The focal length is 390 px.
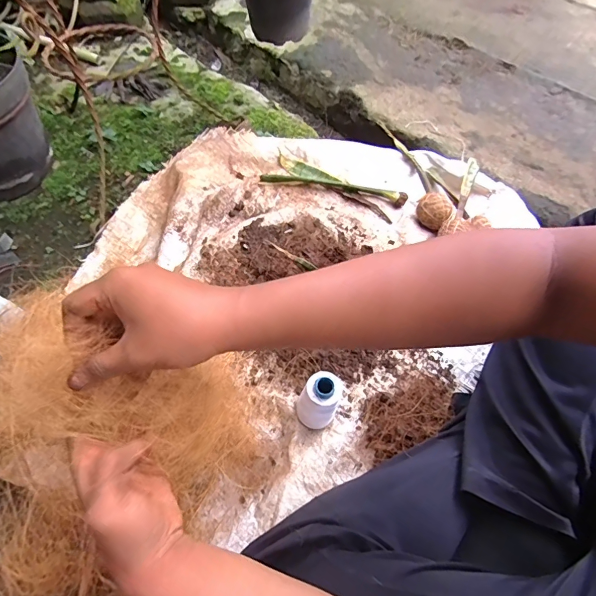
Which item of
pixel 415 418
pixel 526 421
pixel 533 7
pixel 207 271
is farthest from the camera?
pixel 533 7

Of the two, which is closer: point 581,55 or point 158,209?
point 158,209

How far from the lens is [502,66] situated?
3.519 ft

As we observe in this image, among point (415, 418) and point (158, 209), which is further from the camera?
point (158, 209)

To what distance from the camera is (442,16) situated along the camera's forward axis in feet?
3.933

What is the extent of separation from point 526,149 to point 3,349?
107.0cm

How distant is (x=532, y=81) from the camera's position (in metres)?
1.037

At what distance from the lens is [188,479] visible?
516mm

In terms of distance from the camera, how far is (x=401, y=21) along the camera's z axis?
1190mm

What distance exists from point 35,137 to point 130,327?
319 millimetres

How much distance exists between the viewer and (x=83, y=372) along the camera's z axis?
0.299 metres

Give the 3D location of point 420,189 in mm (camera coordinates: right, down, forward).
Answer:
(259, -229, 820)

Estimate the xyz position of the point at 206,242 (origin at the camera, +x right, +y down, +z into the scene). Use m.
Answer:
(-0.173, -0.104, 0.730)

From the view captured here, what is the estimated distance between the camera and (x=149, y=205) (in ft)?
2.459

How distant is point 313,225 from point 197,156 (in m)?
0.281

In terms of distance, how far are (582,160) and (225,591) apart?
1.052 m

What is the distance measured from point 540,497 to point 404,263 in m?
0.329

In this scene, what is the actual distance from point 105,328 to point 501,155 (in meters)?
0.915

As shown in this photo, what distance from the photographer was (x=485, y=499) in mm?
418

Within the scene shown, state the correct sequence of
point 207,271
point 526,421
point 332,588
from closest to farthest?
point 332,588 < point 526,421 < point 207,271

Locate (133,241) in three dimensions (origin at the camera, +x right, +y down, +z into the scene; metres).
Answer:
(-0.306, -0.104, 0.721)

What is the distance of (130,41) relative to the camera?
1.077 m

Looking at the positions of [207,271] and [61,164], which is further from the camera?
[61,164]
